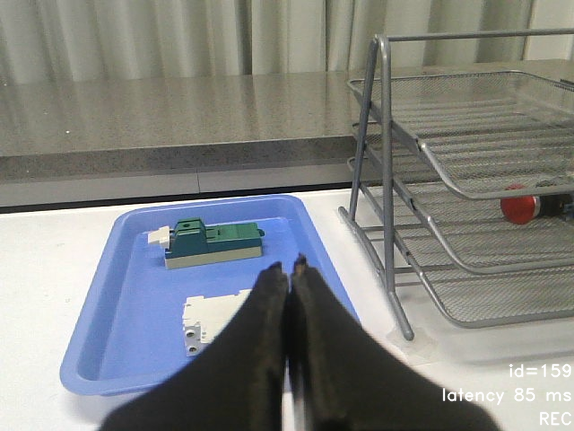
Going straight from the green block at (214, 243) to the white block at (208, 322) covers 153 millimetres.
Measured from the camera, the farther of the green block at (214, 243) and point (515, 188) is the green block at (214, 243).
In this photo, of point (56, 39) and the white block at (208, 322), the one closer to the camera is the white block at (208, 322).
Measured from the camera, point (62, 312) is 481 millimetres away.
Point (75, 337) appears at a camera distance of 404 millimetres.
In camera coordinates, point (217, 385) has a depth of 67 millimetres.
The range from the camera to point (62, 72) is 1197 millimetres.
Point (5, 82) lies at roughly 1181 millimetres from the camera.
